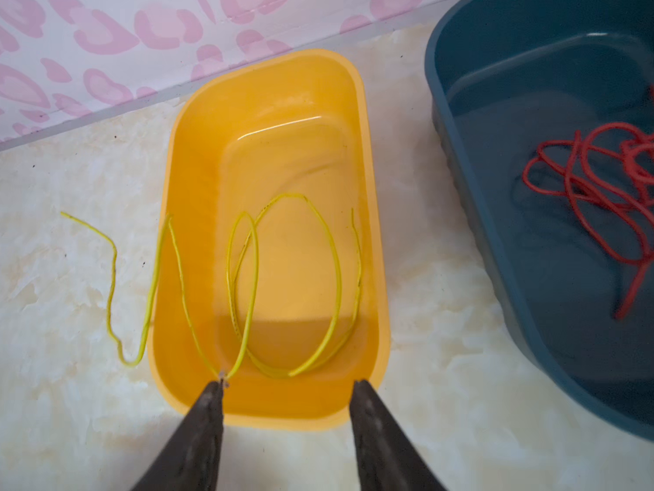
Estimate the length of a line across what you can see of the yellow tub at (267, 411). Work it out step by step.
Actual size ≈ 24.4 cm
Edge pixels: (260, 427), (284, 56)
Size in the image = sqrt((284 - 260)^2 + (427 - 56)^2) = 372 px
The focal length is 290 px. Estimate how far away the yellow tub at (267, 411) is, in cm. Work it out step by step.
Depth = focal length * actual size / size in the image = 290 * 24.4 / 372 = 19.0 cm
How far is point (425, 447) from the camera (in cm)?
19.2
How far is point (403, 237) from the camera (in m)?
0.230
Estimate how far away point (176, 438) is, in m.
0.070
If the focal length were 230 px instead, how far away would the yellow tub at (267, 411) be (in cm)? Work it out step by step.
Depth = focal length * actual size / size in the image = 230 * 24.4 / 372 = 15.1 cm
